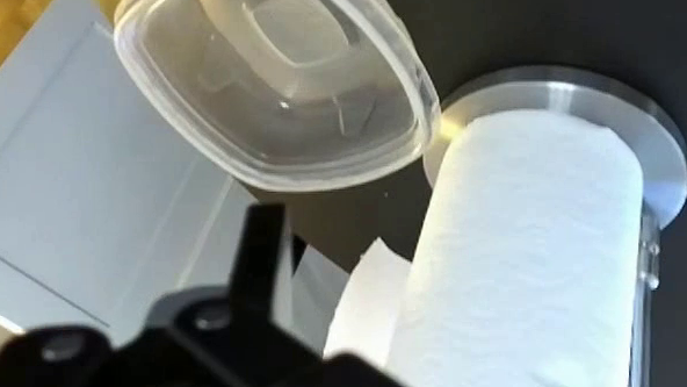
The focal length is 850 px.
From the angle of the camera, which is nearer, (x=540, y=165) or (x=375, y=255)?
(x=540, y=165)

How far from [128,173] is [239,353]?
4.249ft

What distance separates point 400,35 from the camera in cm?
44.9

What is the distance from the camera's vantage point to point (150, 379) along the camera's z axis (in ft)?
0.374

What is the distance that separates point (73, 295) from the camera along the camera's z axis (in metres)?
1.310

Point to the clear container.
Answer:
[280, 67]

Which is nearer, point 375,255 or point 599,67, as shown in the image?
point 599,67

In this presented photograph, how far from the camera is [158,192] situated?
139.2 cm

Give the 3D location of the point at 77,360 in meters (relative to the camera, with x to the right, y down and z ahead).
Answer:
(-0.033, 0.021, 0.107)

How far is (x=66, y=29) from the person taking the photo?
1.299 meters

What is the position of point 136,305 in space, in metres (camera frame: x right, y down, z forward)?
(-0.328, 0.176, 1.369)

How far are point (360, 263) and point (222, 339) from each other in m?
0.596

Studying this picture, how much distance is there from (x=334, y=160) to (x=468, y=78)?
0.335ft

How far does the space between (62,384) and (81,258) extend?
1.271 meters

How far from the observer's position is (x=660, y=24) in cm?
45.5

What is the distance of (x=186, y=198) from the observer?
142.3 cm

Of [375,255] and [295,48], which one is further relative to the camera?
[375,255]

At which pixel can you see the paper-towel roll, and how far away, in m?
(527, 258), 0.442 m

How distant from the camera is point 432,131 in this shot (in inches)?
19.30
